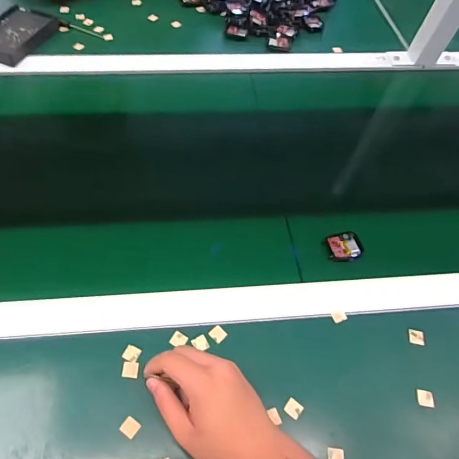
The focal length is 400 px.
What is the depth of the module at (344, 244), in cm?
50.1
